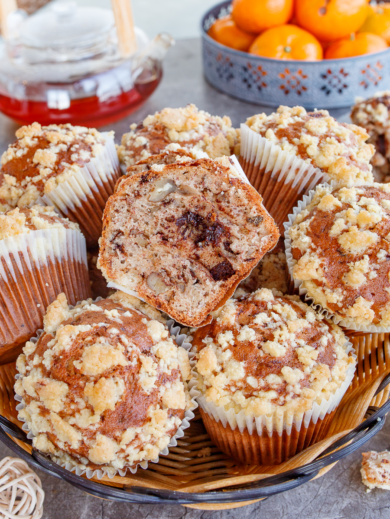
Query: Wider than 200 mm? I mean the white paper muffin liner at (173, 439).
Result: No.
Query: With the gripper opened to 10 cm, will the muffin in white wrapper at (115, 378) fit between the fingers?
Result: Yes.
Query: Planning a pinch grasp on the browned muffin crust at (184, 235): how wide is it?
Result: Close to 6.8 cm.
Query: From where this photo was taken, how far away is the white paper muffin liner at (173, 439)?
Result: It's roughly 25.9 cm from the lens.
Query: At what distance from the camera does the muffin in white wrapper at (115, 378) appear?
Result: Depth: 24.7 cm.
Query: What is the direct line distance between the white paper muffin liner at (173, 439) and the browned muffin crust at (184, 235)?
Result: About 7.9 cm.
